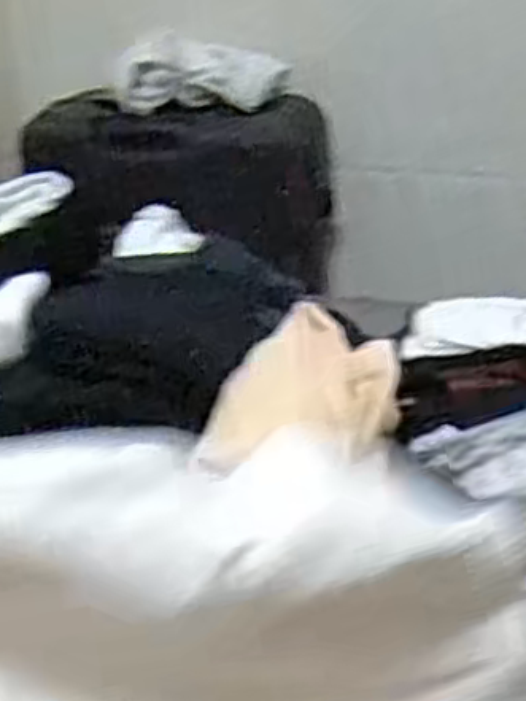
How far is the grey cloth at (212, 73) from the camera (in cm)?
158.0
